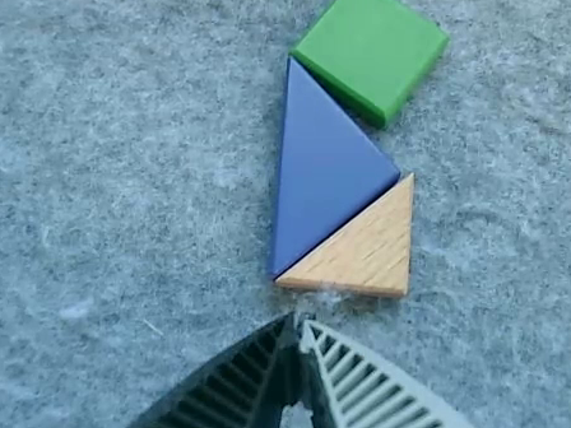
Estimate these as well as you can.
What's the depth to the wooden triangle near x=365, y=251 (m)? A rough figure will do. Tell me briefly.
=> Around 0.14m.
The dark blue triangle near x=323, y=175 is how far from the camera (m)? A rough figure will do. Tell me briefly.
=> Approximately 0.15m.
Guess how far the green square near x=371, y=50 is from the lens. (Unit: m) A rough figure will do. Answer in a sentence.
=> The depth is 0.16m.
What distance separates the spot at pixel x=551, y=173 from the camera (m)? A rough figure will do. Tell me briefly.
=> Maybe 0.16m.
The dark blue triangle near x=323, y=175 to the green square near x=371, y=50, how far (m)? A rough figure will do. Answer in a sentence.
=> My estimate is 0.04m.
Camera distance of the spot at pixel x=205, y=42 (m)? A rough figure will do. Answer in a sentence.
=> I'd say 0.17m.
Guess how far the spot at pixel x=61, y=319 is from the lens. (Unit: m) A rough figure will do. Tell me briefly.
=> Somewhere near 0.14m.
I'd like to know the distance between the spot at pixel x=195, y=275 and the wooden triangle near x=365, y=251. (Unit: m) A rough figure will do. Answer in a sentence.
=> That's roughly 0.04m.
